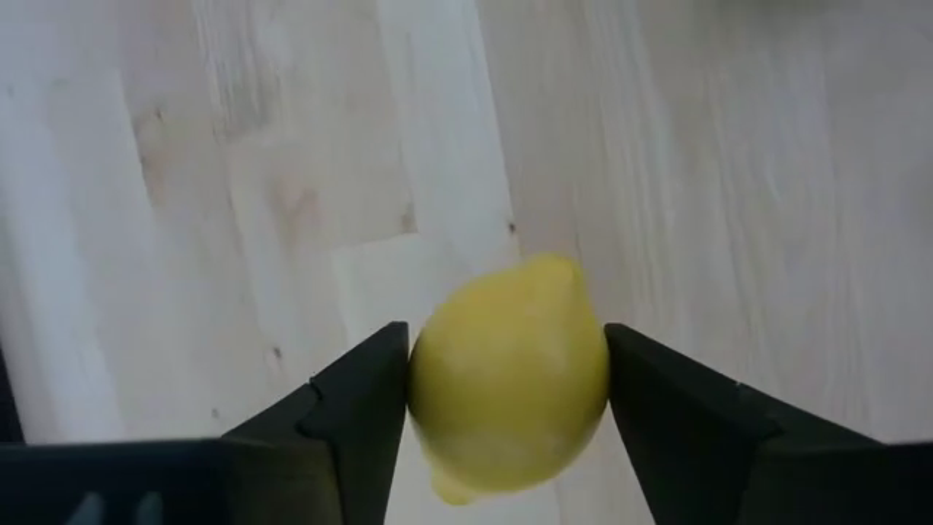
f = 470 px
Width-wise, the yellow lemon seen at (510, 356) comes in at 4 centimetres.
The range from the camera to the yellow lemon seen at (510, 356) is 8 centimetres.
